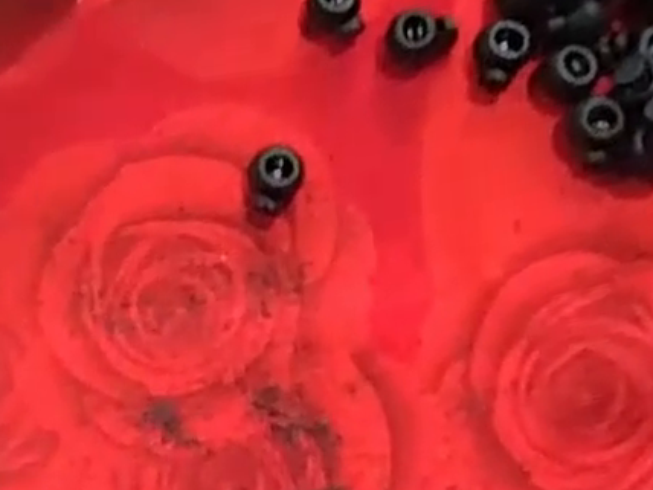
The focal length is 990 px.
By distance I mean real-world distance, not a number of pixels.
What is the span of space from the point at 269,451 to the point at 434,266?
70mm

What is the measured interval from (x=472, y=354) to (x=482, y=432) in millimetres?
21

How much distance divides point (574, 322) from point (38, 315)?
14.8 centimetres

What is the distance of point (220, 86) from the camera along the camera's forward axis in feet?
0.966

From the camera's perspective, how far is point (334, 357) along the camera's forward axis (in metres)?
0.280

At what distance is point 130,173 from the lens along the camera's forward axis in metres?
0.285

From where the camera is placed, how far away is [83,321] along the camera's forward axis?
27.2 centimetres

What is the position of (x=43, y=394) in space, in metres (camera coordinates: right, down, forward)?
(-0.078, 0.041, 0.264)

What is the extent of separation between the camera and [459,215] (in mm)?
297

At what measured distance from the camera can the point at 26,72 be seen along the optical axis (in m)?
0.283

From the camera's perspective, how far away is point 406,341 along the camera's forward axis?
11.15 inches

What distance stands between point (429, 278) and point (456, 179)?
1.21 inches

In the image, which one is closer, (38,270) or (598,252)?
(38,270)

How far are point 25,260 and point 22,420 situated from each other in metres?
0.046

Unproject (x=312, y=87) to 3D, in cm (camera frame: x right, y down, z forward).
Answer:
(-0.6, -4.6, 30.0)

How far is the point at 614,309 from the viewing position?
292 mm

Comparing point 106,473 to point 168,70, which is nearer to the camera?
point 106,473

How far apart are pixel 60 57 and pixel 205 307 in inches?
3.36

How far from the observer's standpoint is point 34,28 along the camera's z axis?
28.6 centimetres

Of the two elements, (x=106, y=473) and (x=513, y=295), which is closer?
(x=106, y=473)

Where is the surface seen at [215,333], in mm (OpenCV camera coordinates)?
(-32, 25, 278)
